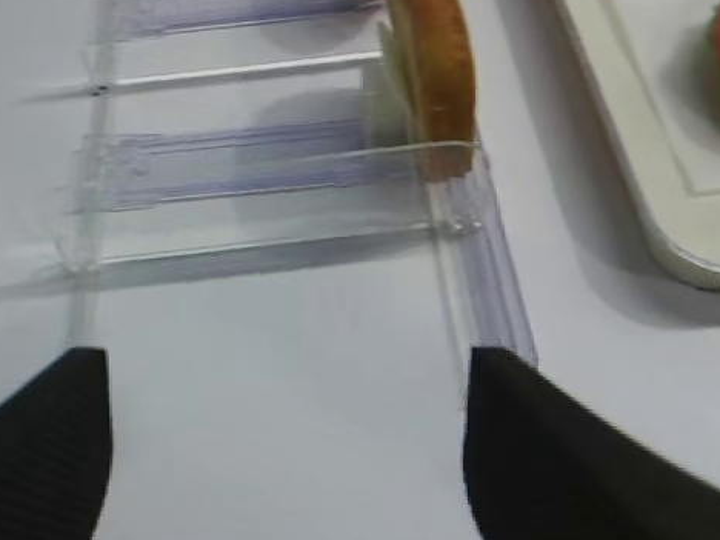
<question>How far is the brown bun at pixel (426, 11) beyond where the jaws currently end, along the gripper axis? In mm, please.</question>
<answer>Roughly 169mm.</answer>
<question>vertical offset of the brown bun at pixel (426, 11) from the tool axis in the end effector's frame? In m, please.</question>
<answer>Up 0.044m.</answer>
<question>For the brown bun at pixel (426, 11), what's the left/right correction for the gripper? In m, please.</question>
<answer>Right 0.050m.</answer>
